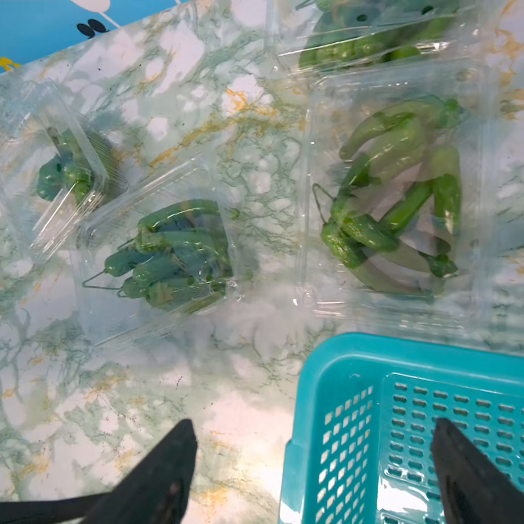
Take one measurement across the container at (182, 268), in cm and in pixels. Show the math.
Real size ≈ 16.4 cm
Opposite edges: (124, 194), (182, 321)
Size in the image = √((182 - 124)² + (321 - 194)²) = 140 px
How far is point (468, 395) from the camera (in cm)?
22.7
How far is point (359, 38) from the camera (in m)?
0.257
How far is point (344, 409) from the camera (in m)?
0.197
